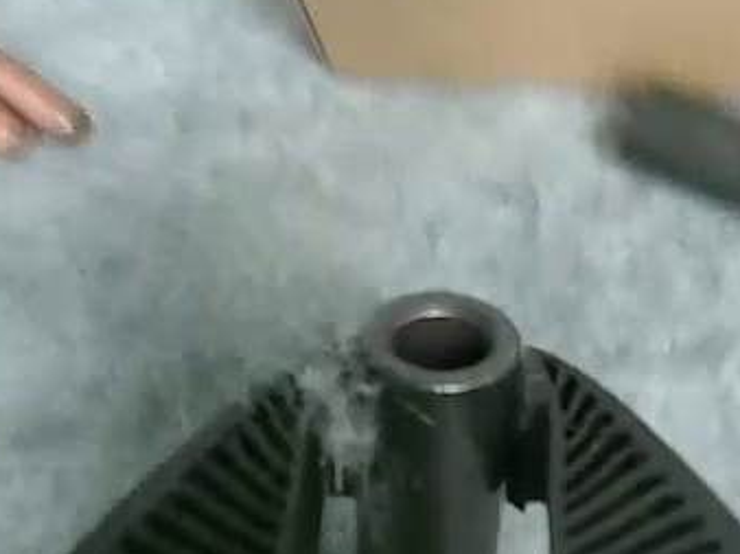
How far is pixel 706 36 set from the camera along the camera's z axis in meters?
0.181

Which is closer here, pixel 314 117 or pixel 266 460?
pixel 266 460

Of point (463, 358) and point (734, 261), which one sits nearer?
point (463, 358)

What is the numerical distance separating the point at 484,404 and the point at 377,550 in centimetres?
2.8

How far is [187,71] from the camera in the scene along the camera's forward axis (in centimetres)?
23.6

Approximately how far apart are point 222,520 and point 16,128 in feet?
0.533

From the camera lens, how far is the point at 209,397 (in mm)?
194

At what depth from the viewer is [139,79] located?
0.782 feet

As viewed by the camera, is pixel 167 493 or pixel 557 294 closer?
pixel 167 493

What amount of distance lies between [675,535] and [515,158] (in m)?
0.121

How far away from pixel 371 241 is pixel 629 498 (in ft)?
0.363

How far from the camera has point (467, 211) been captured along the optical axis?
0.200m

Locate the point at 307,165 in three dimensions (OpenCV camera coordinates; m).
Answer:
(-0.013, -0.024, 0.215)

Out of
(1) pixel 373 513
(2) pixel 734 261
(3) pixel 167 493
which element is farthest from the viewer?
(2) pixel 734 261

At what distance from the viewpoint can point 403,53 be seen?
20.9 cm

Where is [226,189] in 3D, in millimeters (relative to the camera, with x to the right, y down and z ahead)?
(-31, -19, 217)

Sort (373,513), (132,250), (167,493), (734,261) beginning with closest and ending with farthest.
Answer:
(167,493) < (373,513) < (734,261) < (132,250)

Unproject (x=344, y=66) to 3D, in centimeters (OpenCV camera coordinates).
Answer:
(-0.6, -4.7, 21.9)

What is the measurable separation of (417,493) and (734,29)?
0.113 metres

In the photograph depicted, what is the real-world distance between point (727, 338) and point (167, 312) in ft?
0.359

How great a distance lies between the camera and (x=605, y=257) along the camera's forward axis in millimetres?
187

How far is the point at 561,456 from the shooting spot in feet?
0.346

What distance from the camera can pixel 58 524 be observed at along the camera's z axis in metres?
0.190
